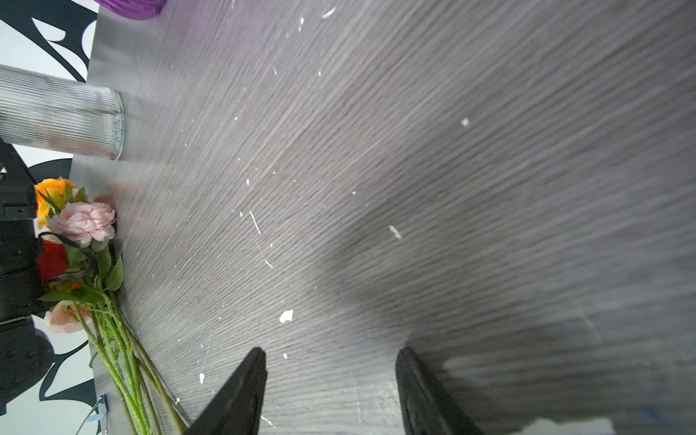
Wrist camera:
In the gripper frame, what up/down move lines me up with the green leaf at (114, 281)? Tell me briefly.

It's 14.8 centimetres down.

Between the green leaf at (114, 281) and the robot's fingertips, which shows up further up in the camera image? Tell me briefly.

In the camera image, the green leaf at (114, 281) appears further up.

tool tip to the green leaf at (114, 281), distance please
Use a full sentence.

From the fingertips, the distance to the green leaf at (114, 281) comes to 41.6 centimetres.

